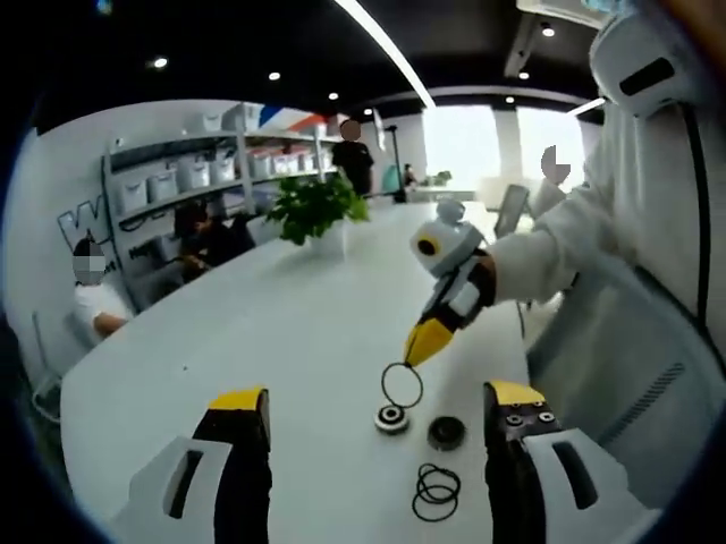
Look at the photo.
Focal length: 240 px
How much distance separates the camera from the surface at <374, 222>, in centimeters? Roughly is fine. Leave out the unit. 133
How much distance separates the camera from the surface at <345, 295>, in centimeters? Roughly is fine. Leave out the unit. 58
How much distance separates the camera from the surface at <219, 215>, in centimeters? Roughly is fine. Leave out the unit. 231
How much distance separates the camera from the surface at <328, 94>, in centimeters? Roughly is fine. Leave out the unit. 332
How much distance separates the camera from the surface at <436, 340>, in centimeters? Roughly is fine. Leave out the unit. 21
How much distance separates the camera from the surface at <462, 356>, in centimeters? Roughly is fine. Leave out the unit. 34
